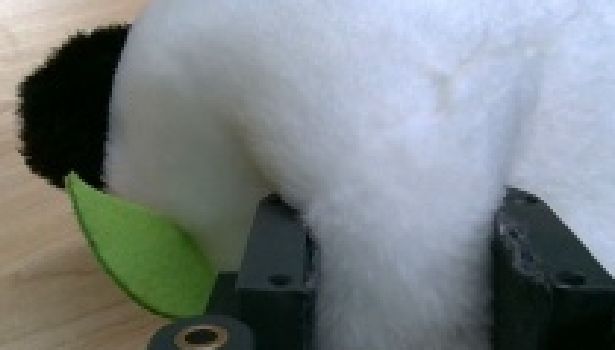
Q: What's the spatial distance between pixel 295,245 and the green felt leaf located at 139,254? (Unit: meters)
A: 0.042 meters
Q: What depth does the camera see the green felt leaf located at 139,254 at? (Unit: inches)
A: 4.6 inches
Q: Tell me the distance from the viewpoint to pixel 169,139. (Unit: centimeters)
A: 11.3 centimeters
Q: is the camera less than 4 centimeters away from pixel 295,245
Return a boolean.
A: False
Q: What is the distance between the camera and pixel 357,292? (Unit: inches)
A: 3.6 inches
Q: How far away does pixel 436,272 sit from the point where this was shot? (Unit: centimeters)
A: 9.0 centimeters
